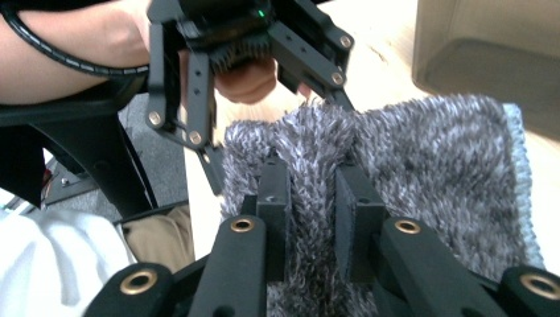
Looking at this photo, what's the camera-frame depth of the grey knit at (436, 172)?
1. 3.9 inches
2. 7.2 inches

1.

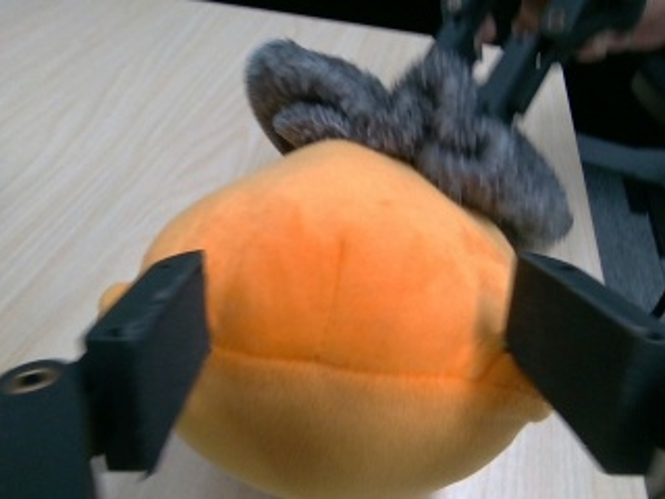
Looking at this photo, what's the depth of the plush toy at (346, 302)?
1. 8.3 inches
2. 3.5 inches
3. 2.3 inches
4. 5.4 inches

2.

